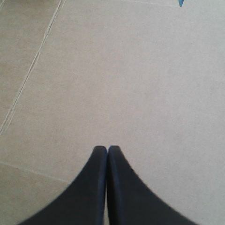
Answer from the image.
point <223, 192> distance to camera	246 millimeters
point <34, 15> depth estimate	345 millimeters
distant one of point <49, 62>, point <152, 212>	point <49, 62>
